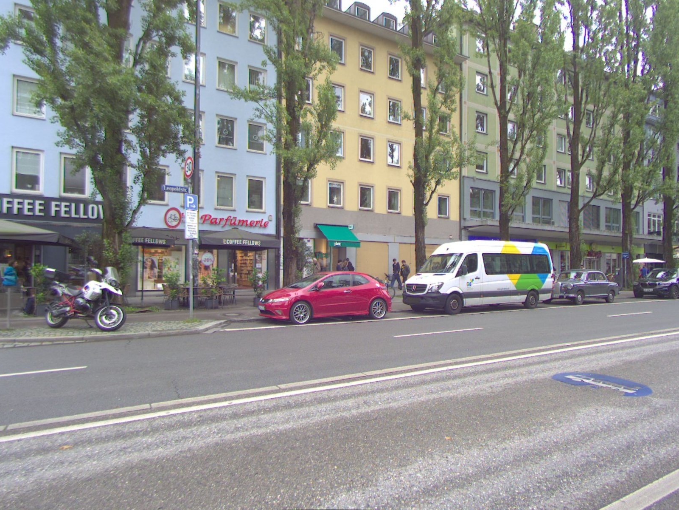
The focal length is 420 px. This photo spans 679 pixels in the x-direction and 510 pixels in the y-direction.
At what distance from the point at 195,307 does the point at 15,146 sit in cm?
1111

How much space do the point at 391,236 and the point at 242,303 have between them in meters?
14.1

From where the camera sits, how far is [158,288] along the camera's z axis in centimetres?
2004

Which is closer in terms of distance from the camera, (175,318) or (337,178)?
(175,318)

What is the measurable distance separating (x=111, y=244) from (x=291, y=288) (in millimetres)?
6665

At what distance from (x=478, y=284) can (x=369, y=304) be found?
15.6 ft

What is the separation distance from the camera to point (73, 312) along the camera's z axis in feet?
31.7

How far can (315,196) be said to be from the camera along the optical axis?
81.1 ft

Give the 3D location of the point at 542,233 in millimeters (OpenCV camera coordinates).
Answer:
(17241, -1759, 35800)

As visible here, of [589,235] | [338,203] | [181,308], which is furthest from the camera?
[589,235]

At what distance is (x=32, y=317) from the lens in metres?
11.0

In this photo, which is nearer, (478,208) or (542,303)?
(542,303)

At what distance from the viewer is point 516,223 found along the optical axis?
3121 centimetres

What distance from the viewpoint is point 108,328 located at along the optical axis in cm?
924

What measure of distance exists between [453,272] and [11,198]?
17976mm

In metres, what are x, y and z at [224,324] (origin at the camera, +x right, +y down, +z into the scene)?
(-3.00, 1.73, 10.82)

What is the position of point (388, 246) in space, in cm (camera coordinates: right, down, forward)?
(319, -50, 2734)

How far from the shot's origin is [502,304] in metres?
16.8

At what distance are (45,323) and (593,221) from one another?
43.6 m

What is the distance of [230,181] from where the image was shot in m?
22.1

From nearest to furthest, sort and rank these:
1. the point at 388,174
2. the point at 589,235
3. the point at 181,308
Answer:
the point at 181,308, the point at 388,174, the point at 589,235

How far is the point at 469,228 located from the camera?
3124cm

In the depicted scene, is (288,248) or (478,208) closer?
(288,248)
